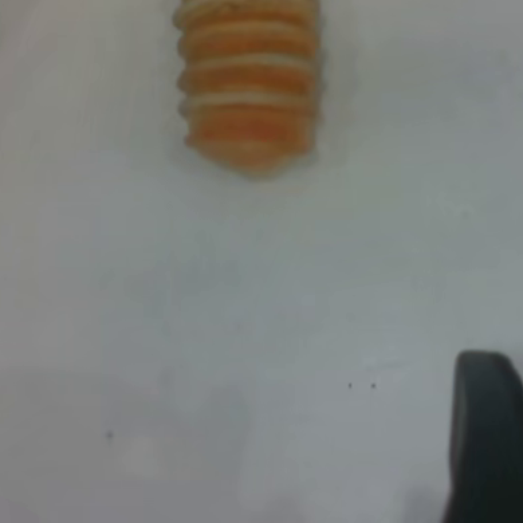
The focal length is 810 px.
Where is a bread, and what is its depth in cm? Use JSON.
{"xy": [246, 27], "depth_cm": 34.3}
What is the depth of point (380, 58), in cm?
37.8
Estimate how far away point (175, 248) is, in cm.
37.0
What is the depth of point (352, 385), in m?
0.346
